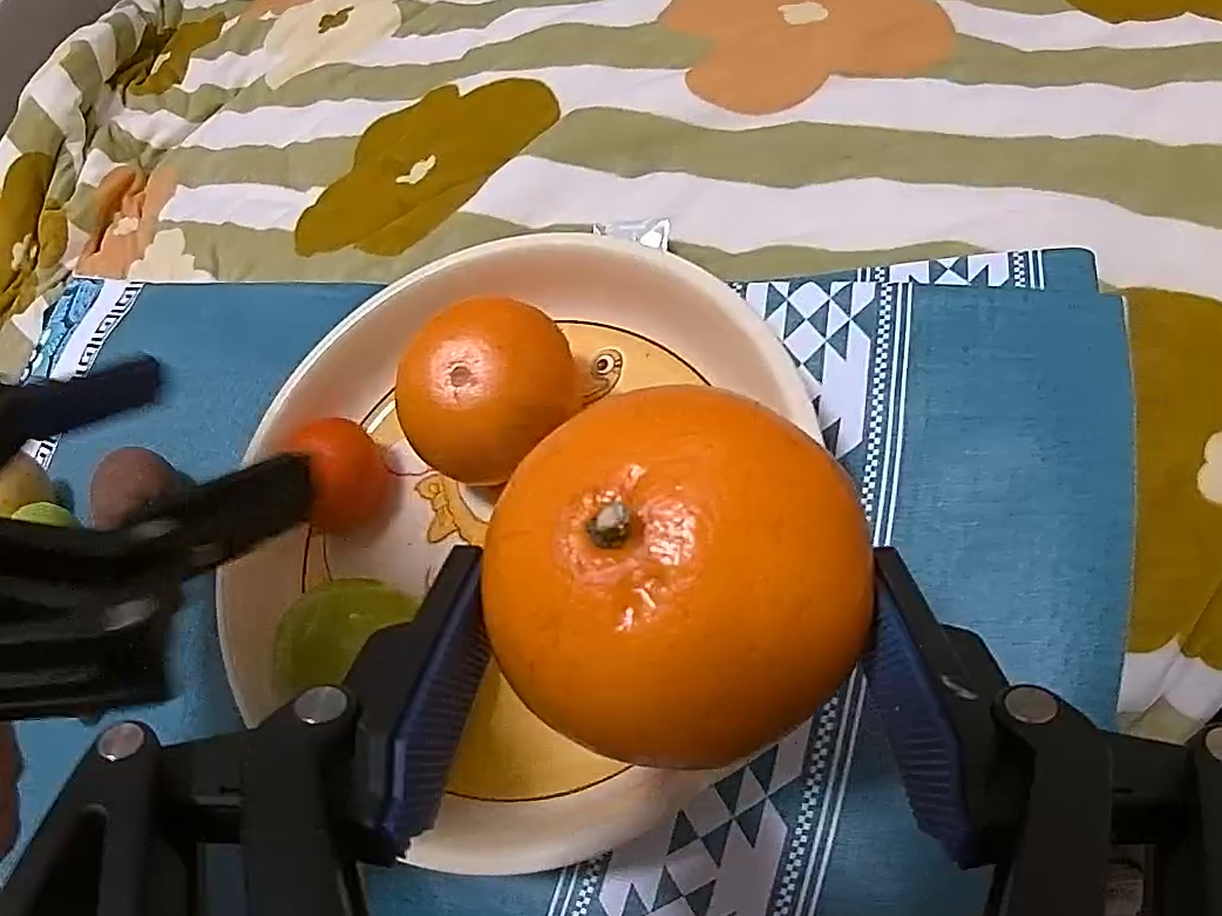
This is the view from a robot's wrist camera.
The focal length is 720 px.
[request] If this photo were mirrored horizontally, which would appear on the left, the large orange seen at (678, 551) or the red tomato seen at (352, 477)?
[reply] The large orange.
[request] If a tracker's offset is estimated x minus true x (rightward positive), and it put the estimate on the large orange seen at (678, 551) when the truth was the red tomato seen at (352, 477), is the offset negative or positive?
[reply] Positive.
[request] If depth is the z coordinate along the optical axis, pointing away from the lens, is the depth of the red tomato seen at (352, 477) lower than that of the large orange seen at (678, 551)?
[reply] No.
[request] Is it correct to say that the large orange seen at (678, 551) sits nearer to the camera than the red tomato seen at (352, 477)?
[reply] Yes.
